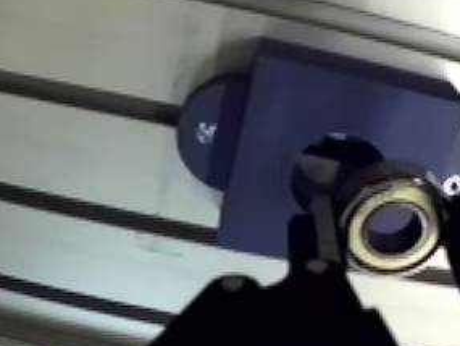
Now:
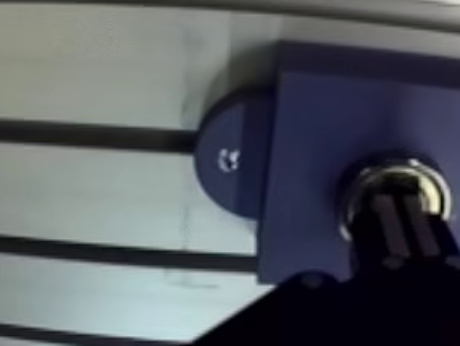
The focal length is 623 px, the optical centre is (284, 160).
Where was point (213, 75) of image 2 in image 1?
[203, 59]
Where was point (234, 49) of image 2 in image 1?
[223, 39]
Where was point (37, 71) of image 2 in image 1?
[55, 36]
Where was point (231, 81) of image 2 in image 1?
[217, 67]
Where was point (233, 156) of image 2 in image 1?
[209, 130]
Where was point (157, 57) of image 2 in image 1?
[158, 38]
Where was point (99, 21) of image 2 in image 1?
[115, 1]
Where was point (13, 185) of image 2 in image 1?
[15, 135]
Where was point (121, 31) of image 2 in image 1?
[132, 11]
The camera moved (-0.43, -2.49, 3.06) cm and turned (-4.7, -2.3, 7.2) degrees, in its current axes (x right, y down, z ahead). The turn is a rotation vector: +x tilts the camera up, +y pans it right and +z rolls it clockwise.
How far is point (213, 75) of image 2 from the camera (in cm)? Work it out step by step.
Match in image 1: (203, 59)
Lens distortion: small
Without the rotation = (203, 59) rotated by (4.7, 2.3, -7.2) degrees = (212, 16)
Parallax in y = 16 - 75 = -59 px
Pixels from centre = 16 - 160 = -144 px
Depth = (focal length * move down - pixels from centre * move ahead) / parallax = (623 * (-2.49) - (-144) * 3.06) / (-59) = (-1551.27 - (-440.64)) / (-59) = -1110.63 / (-59) = 18.8 cm
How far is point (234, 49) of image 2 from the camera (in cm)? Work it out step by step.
Match in image 1: (223, 39)
Lens distortion: small
Without the rotation = (223, 39) rotated by (4.7, 2.3, -7.2) degrees = (229, -7)
Parallax in y = -7 - 49 = -56 px
Pixels from centre = -7 - 160 = -167 px
Depth = (focal length * move down - pixels from centre * move ahead) / parallax = (623 * (-2.49) - (-167) * 3.06) / (-56) = (-1551.27 - (-511.02)) / (-56) = -1040.25 / (-56) = 18.6 cm
